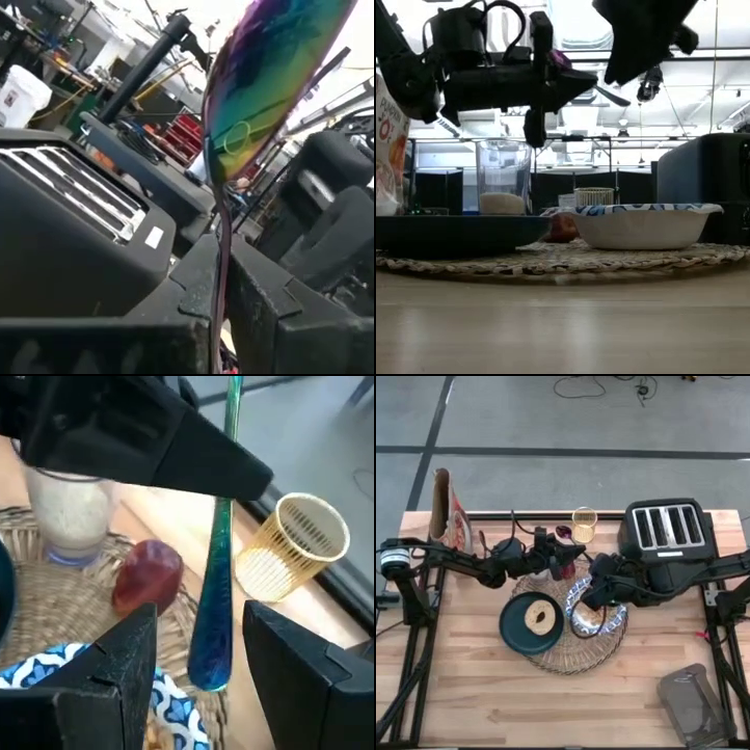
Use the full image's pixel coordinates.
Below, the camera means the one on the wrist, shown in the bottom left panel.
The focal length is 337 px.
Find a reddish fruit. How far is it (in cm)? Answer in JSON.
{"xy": [147, 573], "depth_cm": 29.9}
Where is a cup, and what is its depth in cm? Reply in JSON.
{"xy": [293, 545], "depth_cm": 31.1}
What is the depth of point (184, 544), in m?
0.395
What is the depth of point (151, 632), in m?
0.085
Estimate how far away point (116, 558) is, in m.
0.359
